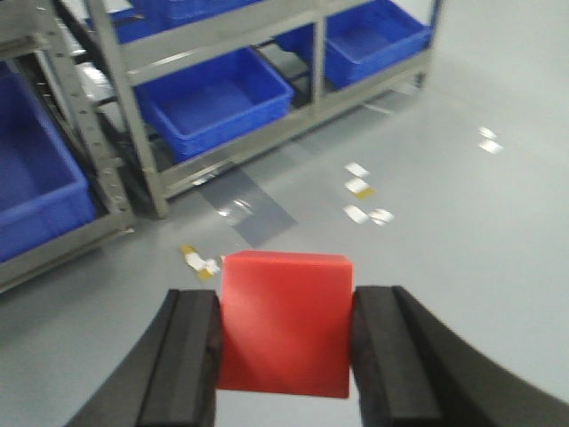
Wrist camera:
**How wide is the red block from the gripper's point of view (cm)? No need to be exact.**
~3cm.

